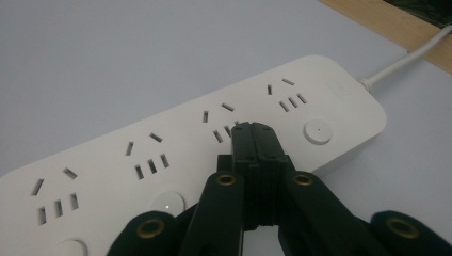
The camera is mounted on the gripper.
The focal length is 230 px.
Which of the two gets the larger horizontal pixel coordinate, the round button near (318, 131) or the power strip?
The round button.
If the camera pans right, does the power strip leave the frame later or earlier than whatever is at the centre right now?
Earlier.
